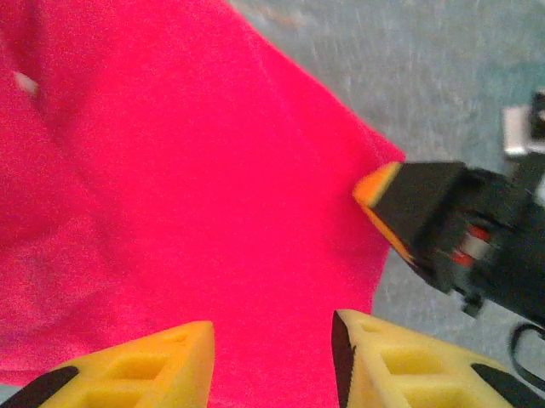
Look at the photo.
<question>So how far away from us is point column 175, row 75 in this picture?</question>
<answer>Estimated at 204 millimeters.</answer>
<question>So how far away from us is point column 99, row 369 in this picture?</question>
<answer>Estimated at 64 millimeters.</answer>
<question>So how far away from us is point column 150, row 354 in this picture?</question>
<answer>Estimated at 70 millimeters.</answer>
<question>So how far away from us is point column 246, row 155 in this picture?</question>
<answer>Estimated at 219 millimeters.</answer>
<question>So how far away from us is point column 43, row 275 in this picture?</question>
<answer>Estimated at 167 millimeters.</answer>
<question>So how far away from us is point column 149, row 110 in this picture?</question>
<answer>Estimated at 195 millimeters.</answer>
<question>What is the Euclidean distance between point column 175, row 75 and point column 150, row 354?</question>
<answer>I get 177 millimeters.</answer>
<question>Determine whether point column 238, row 135 is located at a distance greater than 400 millimeters from the camera.</question>
<answer>no</answer>
